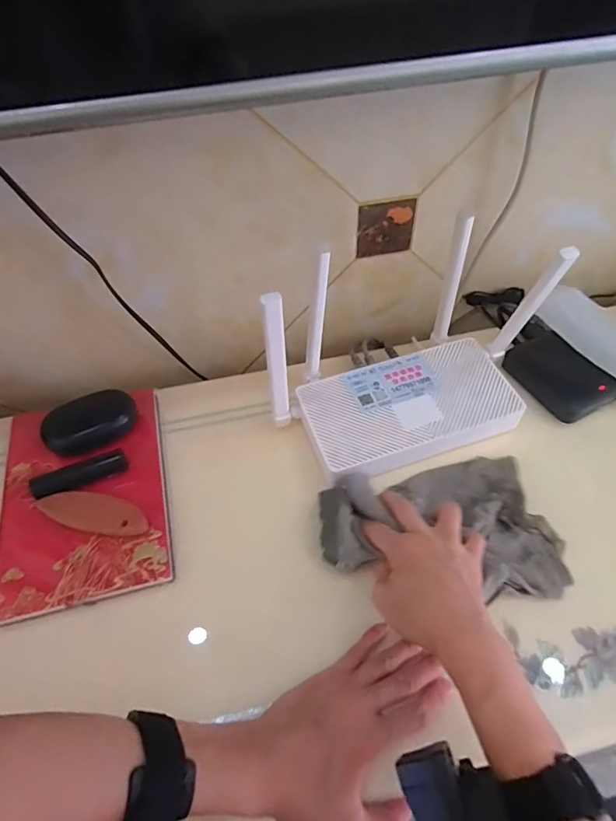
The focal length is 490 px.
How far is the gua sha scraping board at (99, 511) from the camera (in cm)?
43.8
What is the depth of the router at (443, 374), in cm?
44.8
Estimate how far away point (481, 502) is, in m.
0.411
